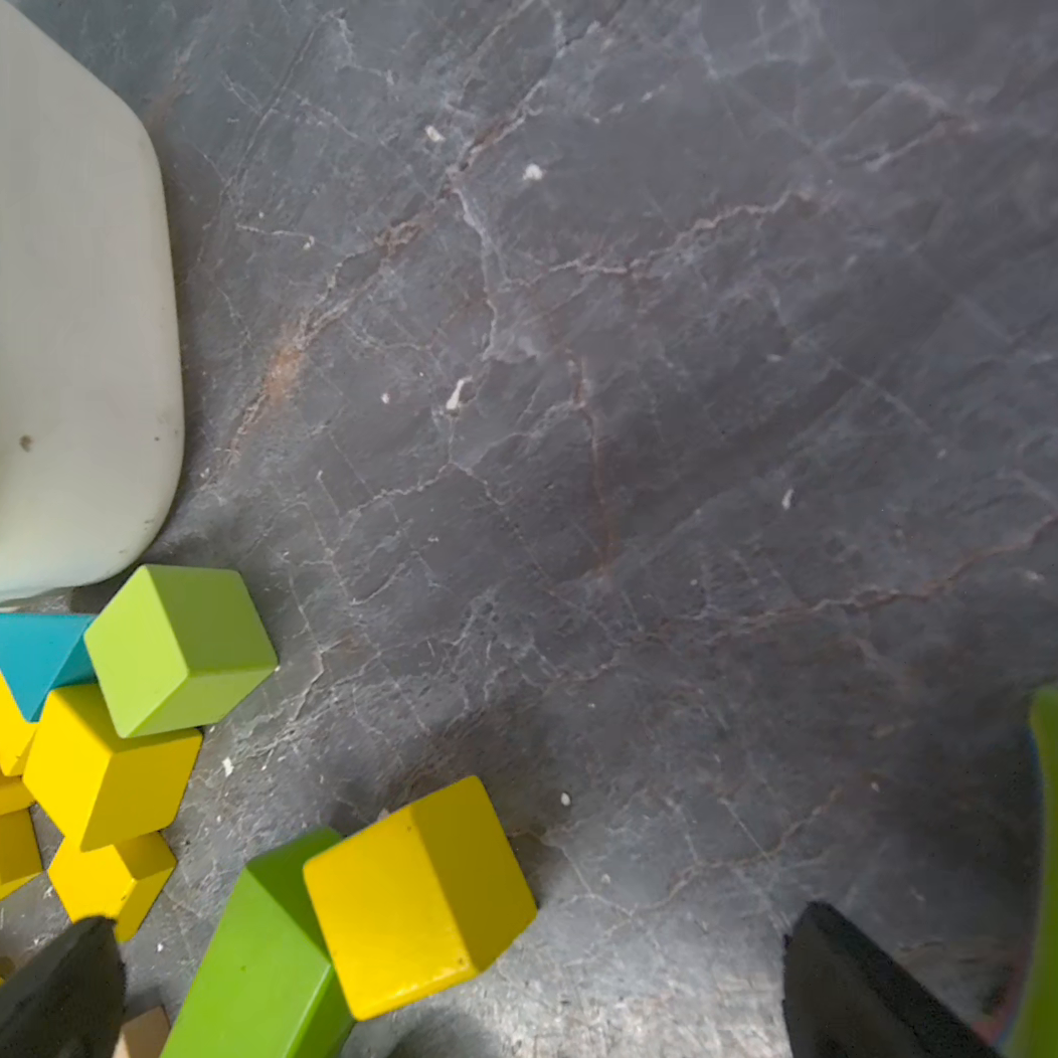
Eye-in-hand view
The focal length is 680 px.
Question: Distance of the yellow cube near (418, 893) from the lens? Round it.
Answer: 12 centimetres.

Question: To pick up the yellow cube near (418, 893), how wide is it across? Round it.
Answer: 4 centimetres.

